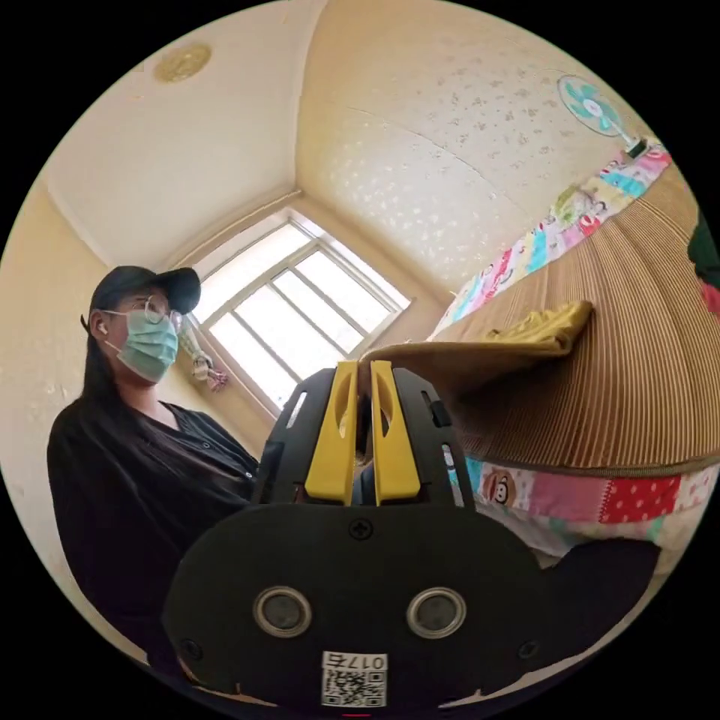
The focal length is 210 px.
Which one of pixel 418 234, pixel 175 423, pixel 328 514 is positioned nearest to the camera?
pixel 328 514

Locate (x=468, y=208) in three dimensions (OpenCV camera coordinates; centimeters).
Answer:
(91.9, -136.2, 134.7)

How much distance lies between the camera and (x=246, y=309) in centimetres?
225.9

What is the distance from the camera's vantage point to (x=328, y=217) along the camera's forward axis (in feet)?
8.04

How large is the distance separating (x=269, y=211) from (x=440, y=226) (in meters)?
2.38

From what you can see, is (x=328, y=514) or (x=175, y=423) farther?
(x=175, y=423)

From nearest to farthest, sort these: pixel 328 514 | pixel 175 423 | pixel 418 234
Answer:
1. pixel 328 514
2. pixel 175 423
3. pixel 418 234

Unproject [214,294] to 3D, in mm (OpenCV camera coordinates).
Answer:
(-1928, -966, 2282)

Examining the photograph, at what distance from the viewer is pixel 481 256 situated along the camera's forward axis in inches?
63.57

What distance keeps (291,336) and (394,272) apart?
1.43m

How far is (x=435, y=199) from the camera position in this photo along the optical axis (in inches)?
58.43

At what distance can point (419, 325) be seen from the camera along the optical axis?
2.28m

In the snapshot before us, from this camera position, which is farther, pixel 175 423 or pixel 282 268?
pixel 282 268

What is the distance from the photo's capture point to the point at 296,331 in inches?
89.49

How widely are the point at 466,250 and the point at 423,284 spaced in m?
0.74

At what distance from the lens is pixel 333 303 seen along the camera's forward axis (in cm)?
241.1

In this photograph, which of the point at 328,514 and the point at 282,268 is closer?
the point at 328,514

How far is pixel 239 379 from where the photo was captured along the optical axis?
78.84 inches

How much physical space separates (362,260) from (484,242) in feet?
4.62

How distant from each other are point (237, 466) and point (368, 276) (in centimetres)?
250.4

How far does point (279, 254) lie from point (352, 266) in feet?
3.44

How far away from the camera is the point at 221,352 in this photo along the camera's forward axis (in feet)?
6.70

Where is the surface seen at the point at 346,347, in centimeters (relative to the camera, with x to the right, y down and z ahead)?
(-16.7, -22.5, 233.3)
